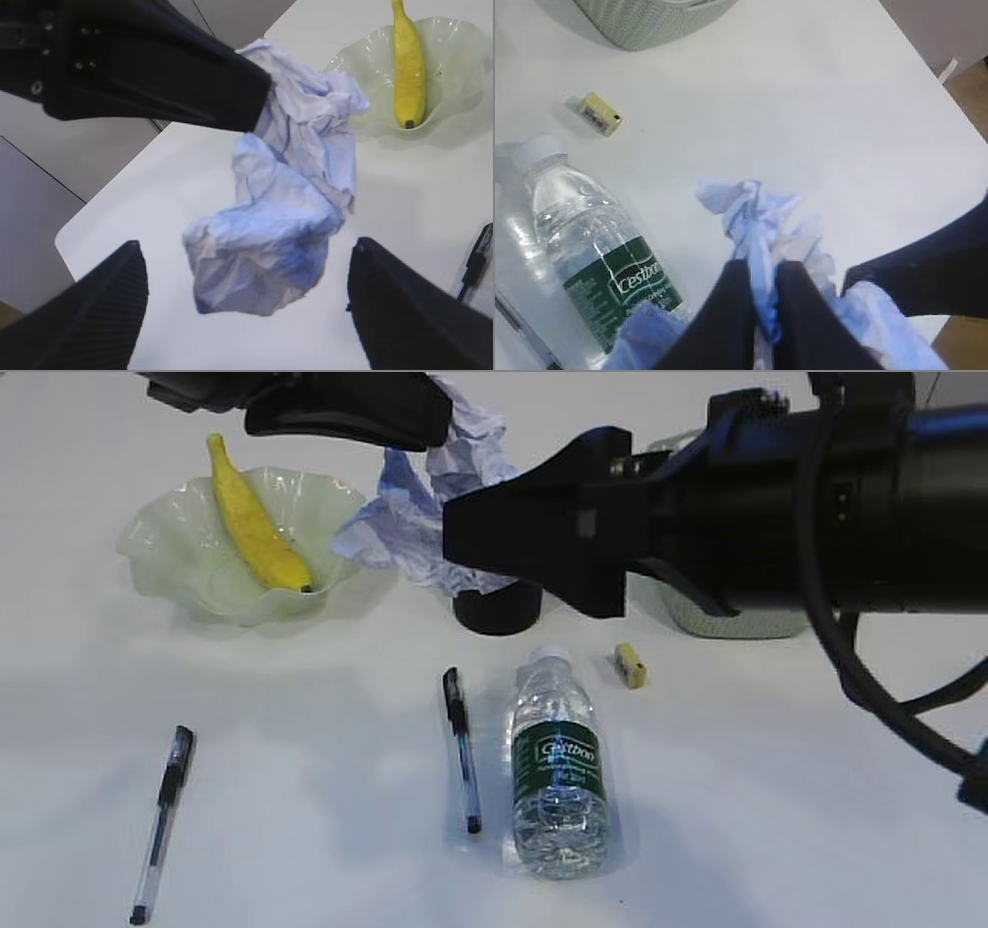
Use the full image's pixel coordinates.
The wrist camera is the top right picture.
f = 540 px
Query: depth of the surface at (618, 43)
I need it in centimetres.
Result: Around 47.3 cm
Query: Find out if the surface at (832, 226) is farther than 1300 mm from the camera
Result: No
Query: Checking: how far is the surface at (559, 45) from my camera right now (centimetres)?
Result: Around 45.2 cm
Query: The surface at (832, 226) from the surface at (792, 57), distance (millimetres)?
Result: Around 193 mm
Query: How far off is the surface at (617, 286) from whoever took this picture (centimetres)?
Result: Around 34.6 cm
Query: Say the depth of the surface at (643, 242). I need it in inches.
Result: Around 14.7 in
